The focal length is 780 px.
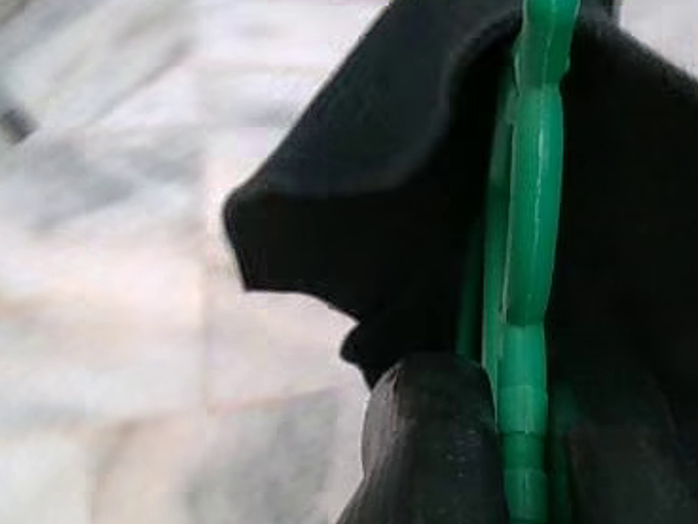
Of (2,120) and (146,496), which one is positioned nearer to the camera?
(146,496)

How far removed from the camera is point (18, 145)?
0.988 metres

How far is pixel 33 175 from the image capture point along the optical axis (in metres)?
0.968

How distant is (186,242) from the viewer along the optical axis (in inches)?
35.81

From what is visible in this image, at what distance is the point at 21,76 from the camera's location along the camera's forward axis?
1.033 m

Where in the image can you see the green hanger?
[526,264]

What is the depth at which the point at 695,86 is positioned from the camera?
0.084m

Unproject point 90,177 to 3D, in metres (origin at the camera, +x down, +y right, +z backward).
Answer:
(-0.095, -0.297, -0.959)

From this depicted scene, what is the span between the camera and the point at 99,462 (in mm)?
807

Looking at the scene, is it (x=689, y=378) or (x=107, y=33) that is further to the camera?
(x=107, y=33)

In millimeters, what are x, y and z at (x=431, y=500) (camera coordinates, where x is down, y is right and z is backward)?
(19, 7, -59)

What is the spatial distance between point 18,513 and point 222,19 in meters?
0.631

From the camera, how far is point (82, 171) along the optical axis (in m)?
0.963

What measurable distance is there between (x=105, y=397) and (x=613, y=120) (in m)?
0.818

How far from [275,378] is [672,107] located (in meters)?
0.763

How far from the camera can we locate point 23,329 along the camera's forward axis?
2.905ft

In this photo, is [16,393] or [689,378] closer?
[689,378]

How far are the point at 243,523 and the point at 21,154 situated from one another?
0.521 metres
